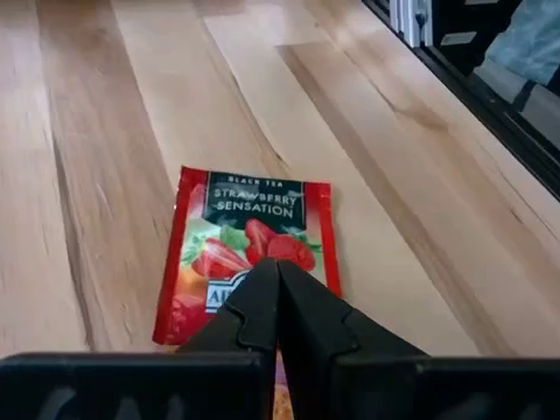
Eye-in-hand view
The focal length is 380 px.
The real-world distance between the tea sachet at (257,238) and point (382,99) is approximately 12.9 cm.
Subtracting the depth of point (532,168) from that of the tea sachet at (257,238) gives -6.7 cm.
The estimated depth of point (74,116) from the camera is 17.3 cm.
